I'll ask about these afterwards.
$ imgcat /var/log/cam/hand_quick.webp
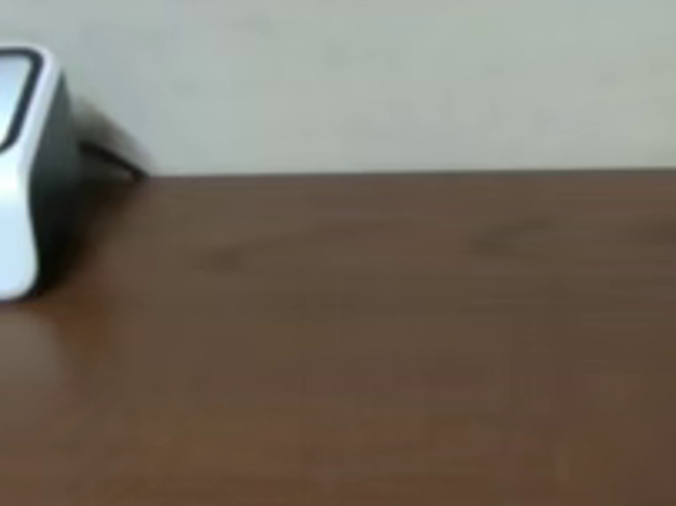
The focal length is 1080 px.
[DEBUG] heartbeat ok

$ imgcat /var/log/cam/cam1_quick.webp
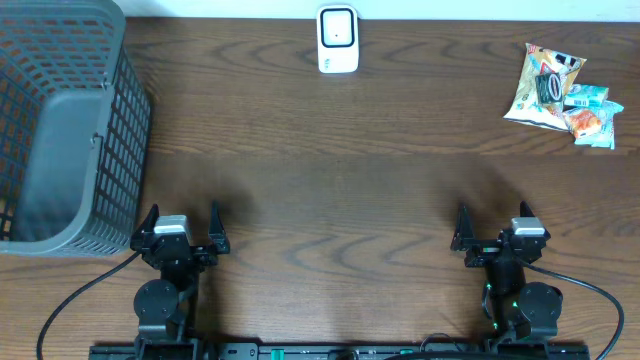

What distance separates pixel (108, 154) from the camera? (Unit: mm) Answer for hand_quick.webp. 648
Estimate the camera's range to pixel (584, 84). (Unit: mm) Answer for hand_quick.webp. 597
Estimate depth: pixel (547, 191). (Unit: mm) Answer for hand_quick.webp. 590
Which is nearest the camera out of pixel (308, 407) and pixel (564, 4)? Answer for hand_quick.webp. pixel (308, 407)
